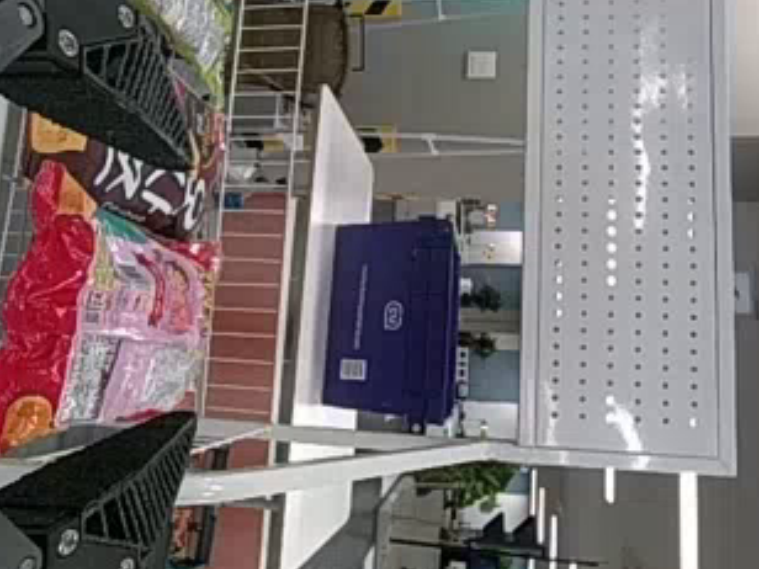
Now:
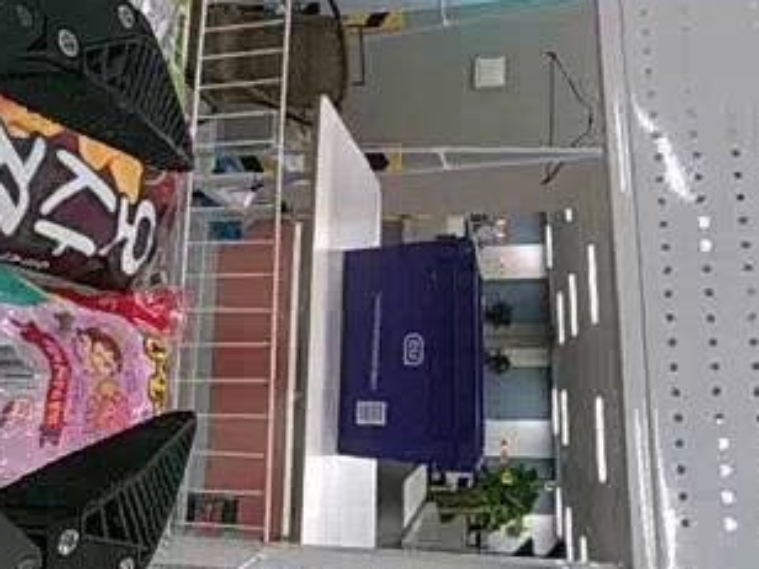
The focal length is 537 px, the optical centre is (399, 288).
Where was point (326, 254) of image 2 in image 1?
[321, 228]
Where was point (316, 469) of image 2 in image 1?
[304, 413]
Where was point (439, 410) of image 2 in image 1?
[413, 369]
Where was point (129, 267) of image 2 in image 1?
[188, 224]
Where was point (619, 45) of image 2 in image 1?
[540, 85]
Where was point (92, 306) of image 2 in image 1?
[169, 248]
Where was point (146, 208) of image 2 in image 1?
[201, 184]
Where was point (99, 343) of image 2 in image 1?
[176, 271]
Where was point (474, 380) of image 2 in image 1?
[445, 345]
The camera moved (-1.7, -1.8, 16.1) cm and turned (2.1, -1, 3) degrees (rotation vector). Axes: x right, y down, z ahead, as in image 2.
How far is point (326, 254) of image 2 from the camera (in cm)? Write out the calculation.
In image 1: (321, 228)
Lens distortion: small
Without the rotation = (321, 228) rotated by (-2.1, 1, -3) degrees = (328, 252)
Disparity in x = 328 − 326 = 2 px, too small to triangulate
Depth ≈ 124.6 cm
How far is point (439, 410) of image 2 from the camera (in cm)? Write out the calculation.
In image 1: (413, 369)
Lens distortion: small
Without the rotation = (413, 369) rotated by (-2.1, 1, -3) degrees = (427, 388)
Disparity in y = 388 − 410 = -22 px
Pixels from centre = 388 − 288 = 100 px
Depth = (focal length × move down − pixels from centre × move ahead) / disparity = (537 × (-1.8) − 100 × 16.1) / (-22) = (-966.6 − 1610) / (-22) = -2576.6 / (-22) = 117.1 cm
